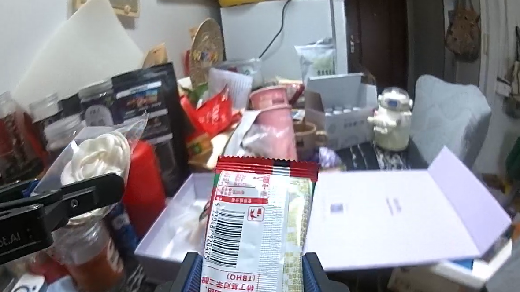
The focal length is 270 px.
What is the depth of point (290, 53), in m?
0.995
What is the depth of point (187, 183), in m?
0.499
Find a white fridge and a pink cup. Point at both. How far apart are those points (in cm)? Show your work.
White fridge: at (312, 20), depth ~ 90.4 cm
Pink cup: at (270, 96), depth ~ 54.8 cm
Difference in the image plane ~ 50.5 cm
Depth difference = 90.4 - 54.8 = 35.6 cm
Total distance = sqrt(difference in the image plane**2 + depth difference**2) = sqrt(50.5**2 + 35.6**2) = 61.8 cm
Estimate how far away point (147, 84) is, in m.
0.450
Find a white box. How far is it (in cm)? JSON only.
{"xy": [177, 233], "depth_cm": 45.2}
